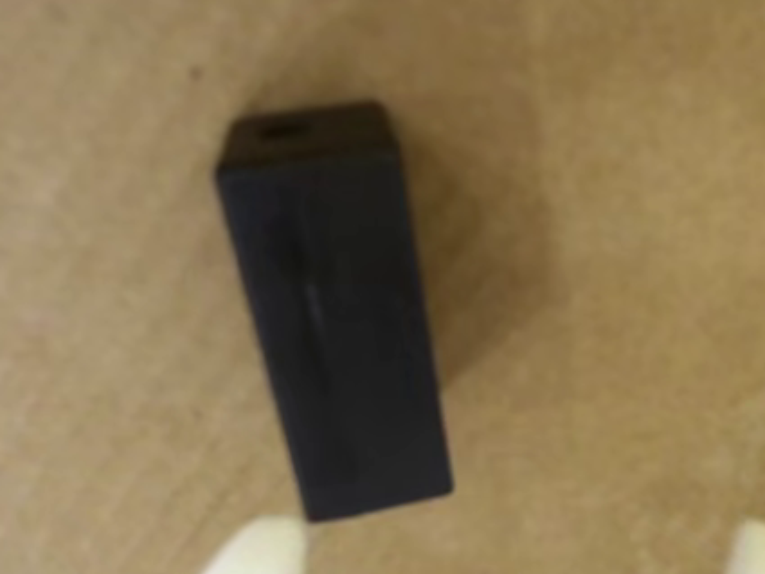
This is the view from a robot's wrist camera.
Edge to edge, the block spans 0.6 inches.
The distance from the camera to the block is 5.8 inches.
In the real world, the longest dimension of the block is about 1.7 inches.
